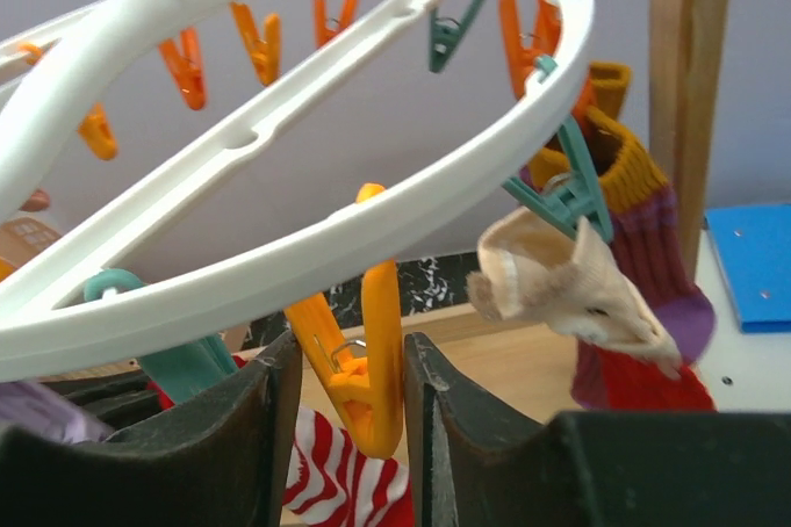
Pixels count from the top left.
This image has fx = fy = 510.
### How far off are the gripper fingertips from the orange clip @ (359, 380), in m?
0.016 m.

